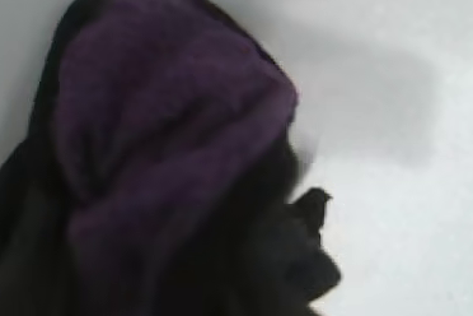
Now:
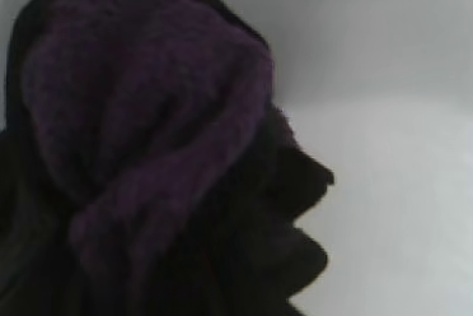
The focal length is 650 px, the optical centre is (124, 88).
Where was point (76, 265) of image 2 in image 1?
on the gripper
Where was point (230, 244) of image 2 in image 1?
on the gripper
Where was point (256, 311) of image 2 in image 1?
on the gripper
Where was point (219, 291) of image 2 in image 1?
on the gripper
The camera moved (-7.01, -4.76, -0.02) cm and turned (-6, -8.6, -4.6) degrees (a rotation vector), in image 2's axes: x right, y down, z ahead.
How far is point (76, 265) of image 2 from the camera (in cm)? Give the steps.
Same point in image 1: it moves with the camera, so can't triangulate
Depth ≈ 9.4 cm
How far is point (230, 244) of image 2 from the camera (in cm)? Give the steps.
Same point in image 1: it moves with the camera, so can't triangulate
Depth ≈ 9.8 cm
